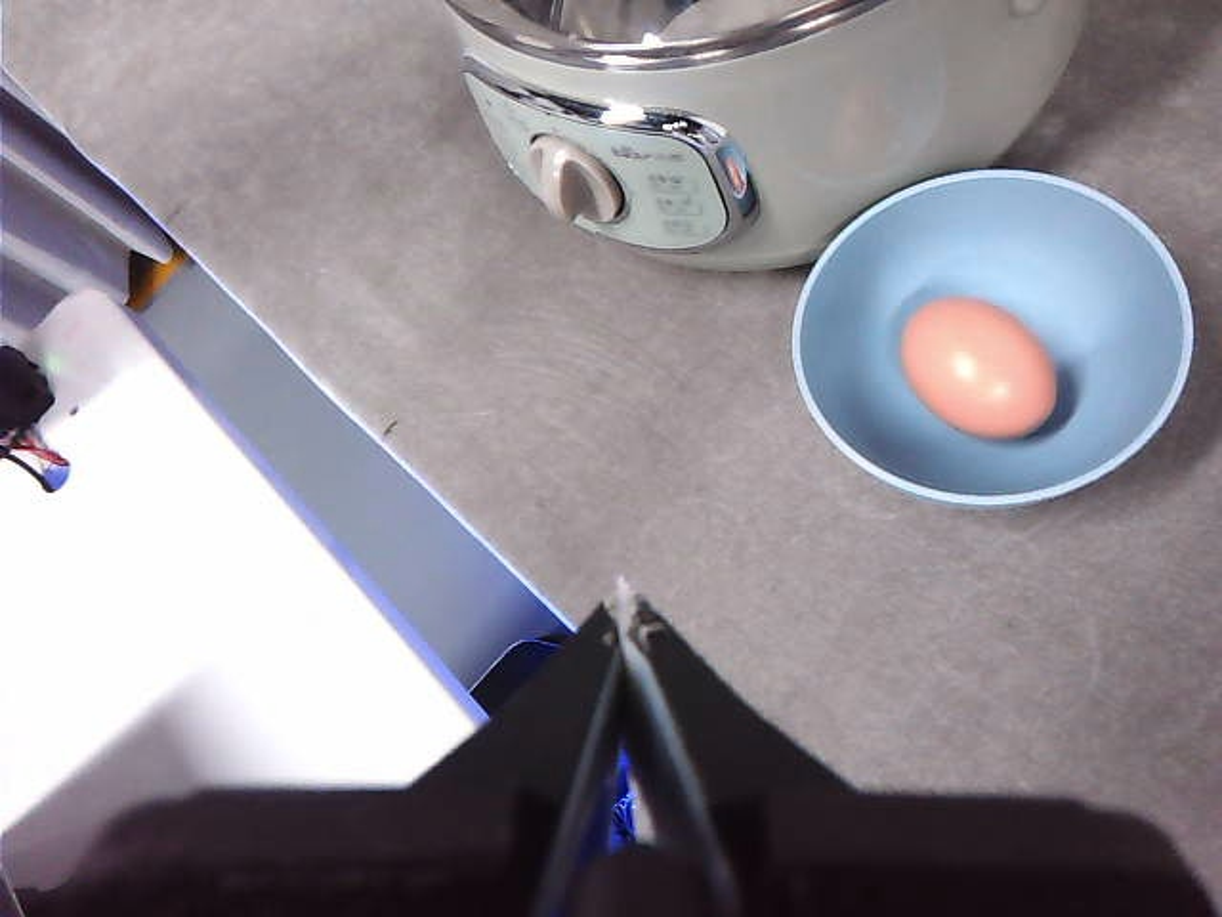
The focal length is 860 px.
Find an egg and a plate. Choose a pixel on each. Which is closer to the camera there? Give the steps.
Egg: at (978, 369), depth ≈ 29.8 cm
Plate: at (869, 344), depth ≈ 33.3 cm
Comparison: 29.8 < 33.3
Closer to the camera: egg
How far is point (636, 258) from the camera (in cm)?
40.1
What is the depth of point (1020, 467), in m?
0.299
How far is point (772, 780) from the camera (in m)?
0.081
